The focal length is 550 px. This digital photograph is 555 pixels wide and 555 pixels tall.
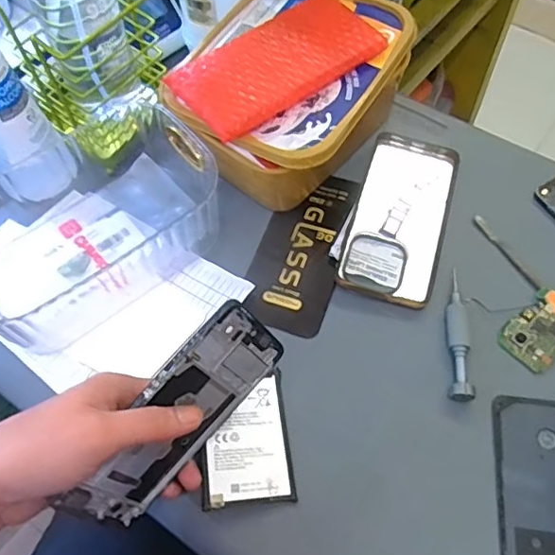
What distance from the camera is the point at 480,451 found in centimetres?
39.9

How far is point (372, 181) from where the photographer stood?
506 mm

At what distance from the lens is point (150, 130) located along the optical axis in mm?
516

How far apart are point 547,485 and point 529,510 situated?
0.85 inches

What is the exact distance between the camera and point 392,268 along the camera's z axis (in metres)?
0.468

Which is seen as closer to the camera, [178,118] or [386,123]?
[178,118]

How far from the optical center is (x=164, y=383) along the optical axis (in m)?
0.331

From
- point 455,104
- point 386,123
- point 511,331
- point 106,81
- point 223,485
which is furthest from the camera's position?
point 455,104

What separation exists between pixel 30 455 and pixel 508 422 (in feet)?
1.043

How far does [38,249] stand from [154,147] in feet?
0.463

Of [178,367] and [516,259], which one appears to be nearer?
[178,367]

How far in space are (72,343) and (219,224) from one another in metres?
0.158

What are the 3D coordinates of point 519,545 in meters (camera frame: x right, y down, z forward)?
(0.159, 0.176, 0.365)

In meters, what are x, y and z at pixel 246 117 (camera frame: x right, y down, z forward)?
(-0.024, -0.123, 0.427)

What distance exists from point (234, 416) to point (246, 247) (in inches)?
5.95

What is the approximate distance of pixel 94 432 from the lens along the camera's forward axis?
0.988ft

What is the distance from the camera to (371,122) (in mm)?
526

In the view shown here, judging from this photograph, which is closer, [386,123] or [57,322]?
[57,322]

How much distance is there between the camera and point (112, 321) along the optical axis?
452mm

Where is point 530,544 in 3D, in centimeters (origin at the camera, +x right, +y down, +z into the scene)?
(16.6, 17.5, 36.5)

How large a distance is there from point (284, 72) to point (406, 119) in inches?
6.34

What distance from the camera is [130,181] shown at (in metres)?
0.517

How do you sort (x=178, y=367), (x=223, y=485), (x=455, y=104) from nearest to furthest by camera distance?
1. (x=178, y=367)
2. (x=223, y=485)
3. (x=455, y=104)
